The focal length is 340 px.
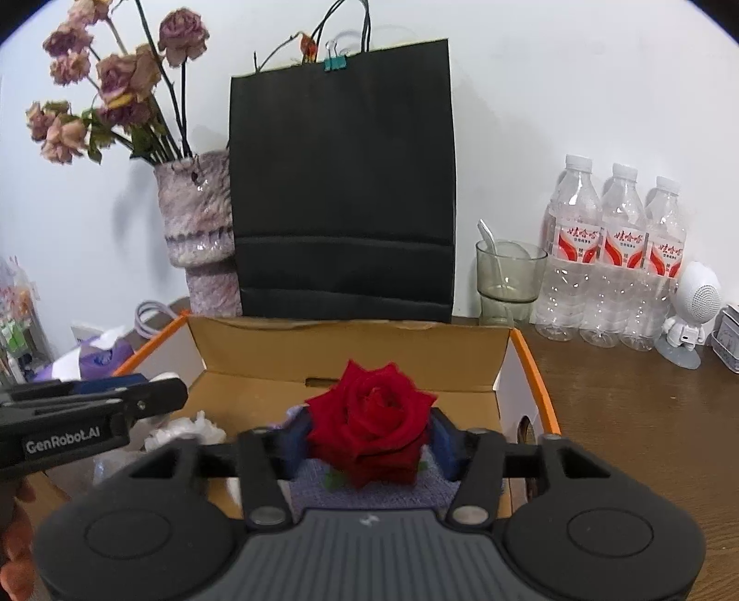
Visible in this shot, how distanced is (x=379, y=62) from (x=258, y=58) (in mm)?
240

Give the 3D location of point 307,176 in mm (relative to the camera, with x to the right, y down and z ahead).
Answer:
(-67, -162, 327)

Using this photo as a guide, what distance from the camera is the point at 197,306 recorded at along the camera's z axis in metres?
0.456

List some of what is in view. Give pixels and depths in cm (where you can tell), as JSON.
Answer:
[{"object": "vase", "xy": [195, 231], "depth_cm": 38.4}, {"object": "open cardboard box", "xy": [350, 355]}, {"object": "black paper bag", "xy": [342, 185], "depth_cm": 32.2}, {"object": "lilac cloth", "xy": [369, 490]}]

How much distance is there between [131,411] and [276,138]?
0.312 metres

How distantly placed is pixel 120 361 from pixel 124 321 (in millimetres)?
615

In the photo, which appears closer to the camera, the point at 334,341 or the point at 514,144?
the point at 334,341

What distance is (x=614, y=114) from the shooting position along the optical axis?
0.274 metres

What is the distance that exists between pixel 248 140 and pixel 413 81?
0.620 ft

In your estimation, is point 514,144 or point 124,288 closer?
point 514,144

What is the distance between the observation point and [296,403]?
0.313 m

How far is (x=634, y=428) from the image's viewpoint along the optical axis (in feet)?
0.807

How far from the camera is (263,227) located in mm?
363

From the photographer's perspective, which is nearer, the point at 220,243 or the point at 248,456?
the point at 248,456

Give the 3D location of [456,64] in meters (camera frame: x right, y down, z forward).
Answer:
(0.100, -0.321, 0.309)

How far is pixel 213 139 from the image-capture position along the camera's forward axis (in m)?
0.437

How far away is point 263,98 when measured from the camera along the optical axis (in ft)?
0.974

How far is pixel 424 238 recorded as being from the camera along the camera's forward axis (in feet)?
1.035
